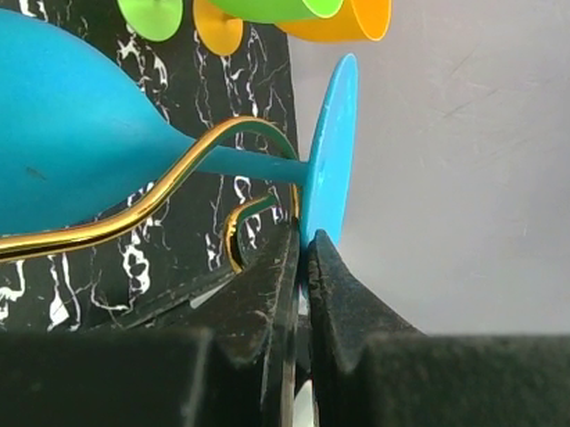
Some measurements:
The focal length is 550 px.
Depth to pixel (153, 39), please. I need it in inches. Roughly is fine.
18 in, roughly.
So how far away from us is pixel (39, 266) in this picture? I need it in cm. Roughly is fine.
Its depth is about 38 cm.
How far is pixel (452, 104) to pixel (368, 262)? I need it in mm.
About 228 mm, straight-line.
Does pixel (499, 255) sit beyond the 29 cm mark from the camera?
yes
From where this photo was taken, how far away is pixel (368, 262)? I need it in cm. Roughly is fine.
The camera is 70 cm from pixel (368, 262).
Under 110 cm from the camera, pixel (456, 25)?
yes
